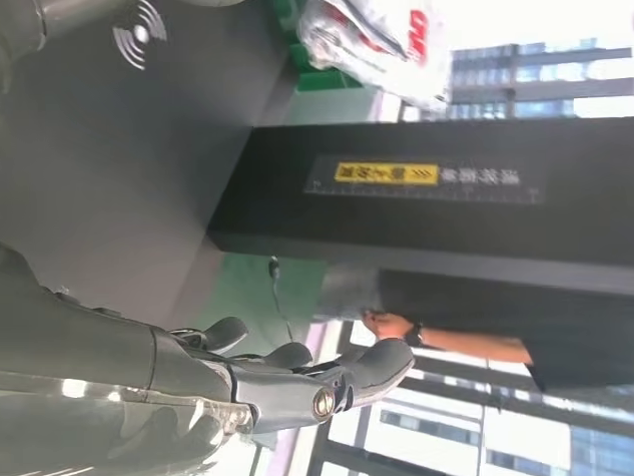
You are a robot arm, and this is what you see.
Depth estimate for the plate at (139, 147), please. A rough figure will do. Answer: ~11in
Compute the depth of the surface at (35, 82) in camera coordinates. A rough figure will do. Answer: ~9in
Could you estimate how far the surface at (627, 126) is from the camera? A rough figure will do. Answer: ~11in
From where the camera stands, is the surface at (436, 243) or the surface at (371, 177) closer? Answer: The surface at (436, 243)
camera to the surface at (631, 195) distance pls
A rough figure will do. Answer: ~10in
